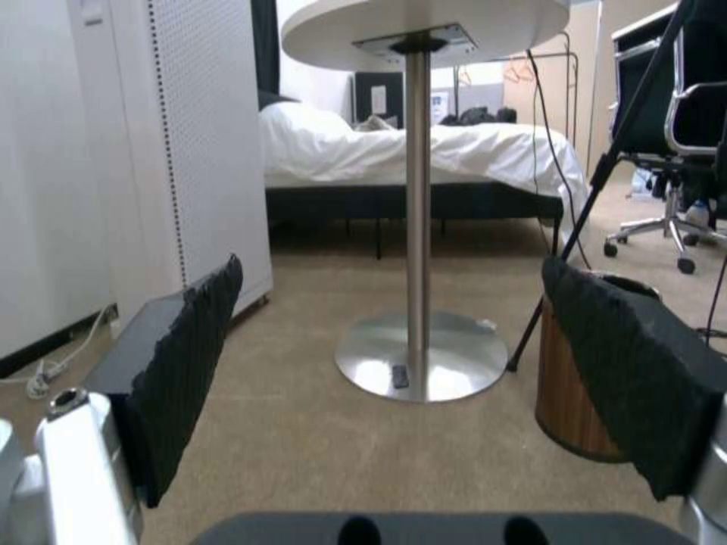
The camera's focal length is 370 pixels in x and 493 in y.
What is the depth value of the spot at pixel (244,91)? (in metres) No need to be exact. 1.4
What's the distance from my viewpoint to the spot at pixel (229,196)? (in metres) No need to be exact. 1.3
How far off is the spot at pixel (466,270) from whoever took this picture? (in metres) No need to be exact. 1.9
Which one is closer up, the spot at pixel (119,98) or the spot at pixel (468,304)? spot at pixel (119,98)
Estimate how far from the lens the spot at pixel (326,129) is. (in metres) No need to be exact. 2.1
